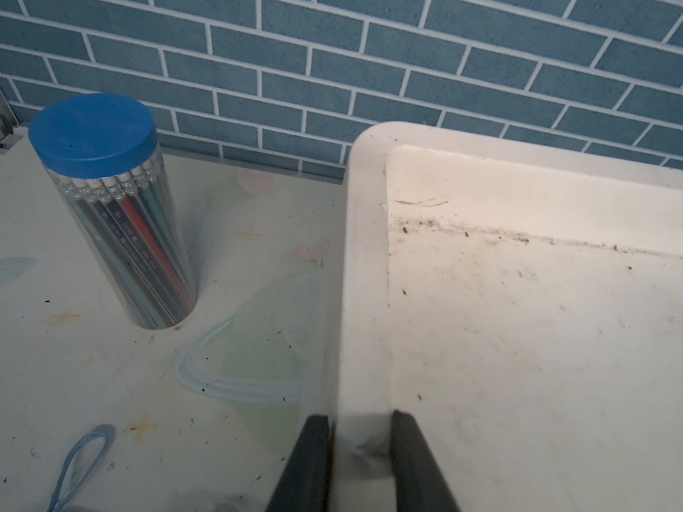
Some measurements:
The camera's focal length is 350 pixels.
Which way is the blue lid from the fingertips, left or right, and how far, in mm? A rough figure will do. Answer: 163 left
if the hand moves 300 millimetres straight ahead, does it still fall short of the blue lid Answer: no
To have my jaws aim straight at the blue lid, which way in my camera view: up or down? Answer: up
